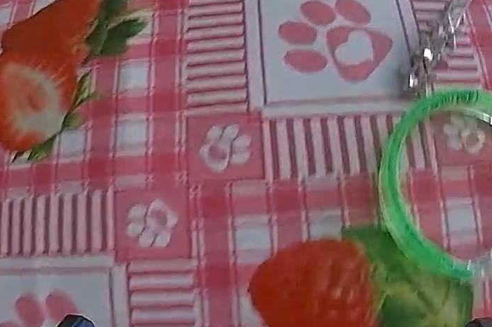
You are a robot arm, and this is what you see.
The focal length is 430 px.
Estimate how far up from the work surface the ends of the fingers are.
2.4 centimeters

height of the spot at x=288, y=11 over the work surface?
0.0 centimeters

